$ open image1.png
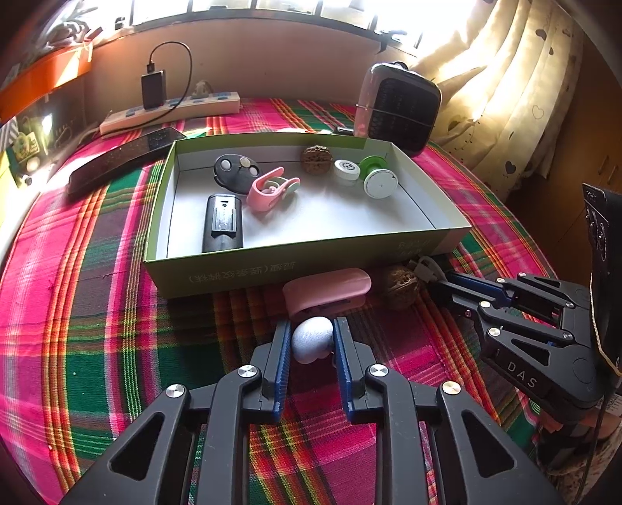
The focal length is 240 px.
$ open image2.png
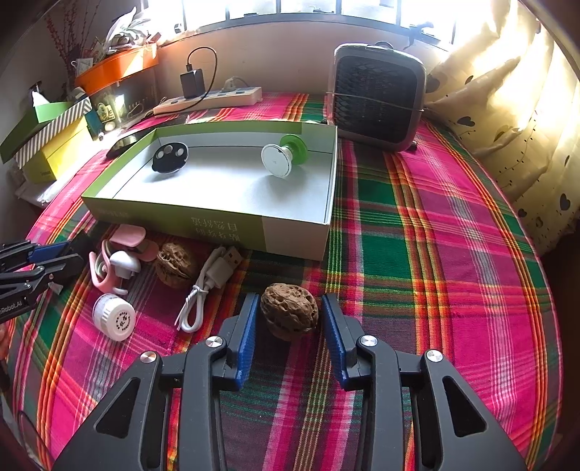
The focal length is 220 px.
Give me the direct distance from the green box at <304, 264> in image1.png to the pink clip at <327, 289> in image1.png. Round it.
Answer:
2 cm
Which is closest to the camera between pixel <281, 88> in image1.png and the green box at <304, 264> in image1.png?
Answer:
The green box at <304, 264> in image1.png
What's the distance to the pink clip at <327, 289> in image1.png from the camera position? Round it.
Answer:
13 cm
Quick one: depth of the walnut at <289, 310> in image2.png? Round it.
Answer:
10 cm
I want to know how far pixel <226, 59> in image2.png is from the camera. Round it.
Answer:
42 cm
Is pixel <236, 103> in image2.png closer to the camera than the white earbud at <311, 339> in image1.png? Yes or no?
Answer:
No
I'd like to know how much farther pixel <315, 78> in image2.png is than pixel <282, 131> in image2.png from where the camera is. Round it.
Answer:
20 cm
